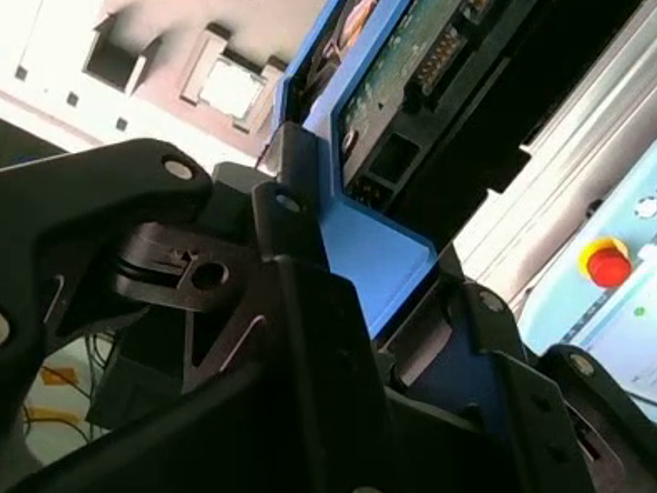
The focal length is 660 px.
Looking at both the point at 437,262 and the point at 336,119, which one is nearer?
the point at 437,262

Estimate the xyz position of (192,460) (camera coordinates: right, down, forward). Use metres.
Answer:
(-0.014, 0.022, 0.068)

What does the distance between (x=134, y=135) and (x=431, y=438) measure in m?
0.454

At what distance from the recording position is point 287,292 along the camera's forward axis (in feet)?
0.294

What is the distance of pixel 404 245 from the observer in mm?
131

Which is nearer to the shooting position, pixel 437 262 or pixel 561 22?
pixel 561 22

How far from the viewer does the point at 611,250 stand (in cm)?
48.9

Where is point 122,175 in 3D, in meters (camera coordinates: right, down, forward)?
(-0.031, -0.011, 0.098)

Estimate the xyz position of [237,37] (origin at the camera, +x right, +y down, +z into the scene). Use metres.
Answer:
(-0.062, -0.143, 0.449)

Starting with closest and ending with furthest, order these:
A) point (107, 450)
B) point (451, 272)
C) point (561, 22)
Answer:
point (107, 450), point (561, 22), point (451, 272)

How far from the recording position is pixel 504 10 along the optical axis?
0.113 m

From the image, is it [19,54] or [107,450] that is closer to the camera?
[107,450]

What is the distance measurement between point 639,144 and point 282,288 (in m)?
0.480

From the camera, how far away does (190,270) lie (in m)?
0.108

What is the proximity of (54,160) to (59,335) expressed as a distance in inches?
1.02

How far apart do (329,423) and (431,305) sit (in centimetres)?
6.5

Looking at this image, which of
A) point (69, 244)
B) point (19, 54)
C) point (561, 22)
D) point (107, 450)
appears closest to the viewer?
point (107, 450)

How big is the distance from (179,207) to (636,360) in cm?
55.8

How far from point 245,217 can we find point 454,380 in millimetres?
46

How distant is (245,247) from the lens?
11.0 cm

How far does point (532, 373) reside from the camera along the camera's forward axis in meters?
0.104

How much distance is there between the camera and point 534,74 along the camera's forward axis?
0.378 ft

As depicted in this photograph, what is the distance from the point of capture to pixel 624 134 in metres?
0.495
